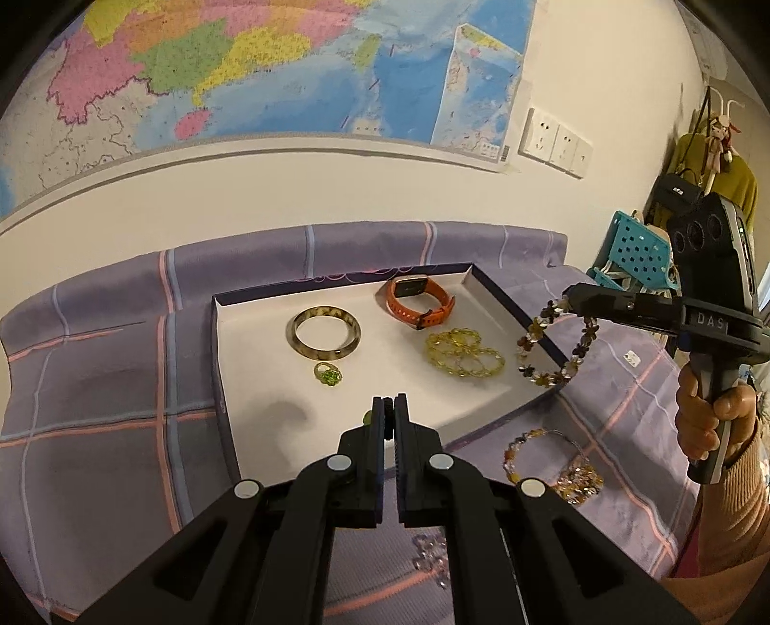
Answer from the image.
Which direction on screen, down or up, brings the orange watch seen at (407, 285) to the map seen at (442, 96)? up
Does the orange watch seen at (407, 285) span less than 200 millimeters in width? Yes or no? yes
